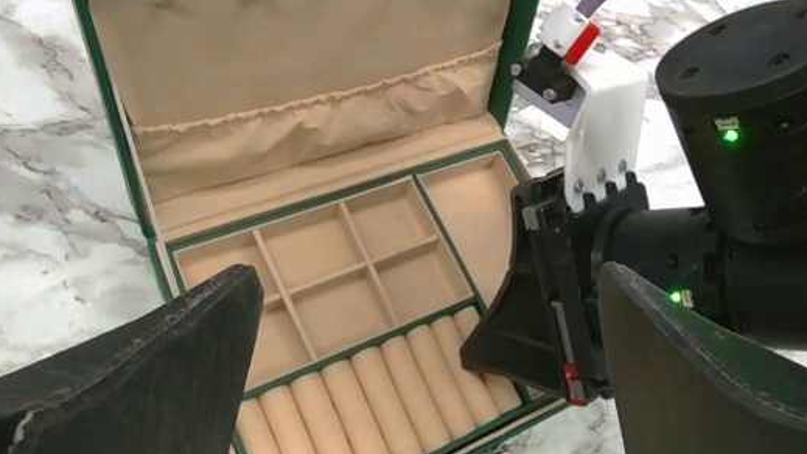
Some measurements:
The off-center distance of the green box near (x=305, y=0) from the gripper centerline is 64 millimetres to the left.
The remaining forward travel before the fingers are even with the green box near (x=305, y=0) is 193 millimetres.
